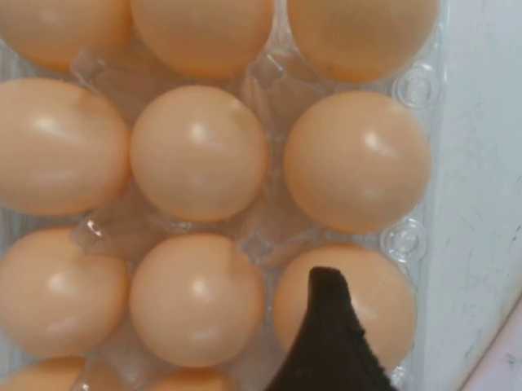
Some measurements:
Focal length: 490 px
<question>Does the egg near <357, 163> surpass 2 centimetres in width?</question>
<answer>yep</answer>
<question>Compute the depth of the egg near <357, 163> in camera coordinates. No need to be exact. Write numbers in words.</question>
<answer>fifteen centimetres</answer>
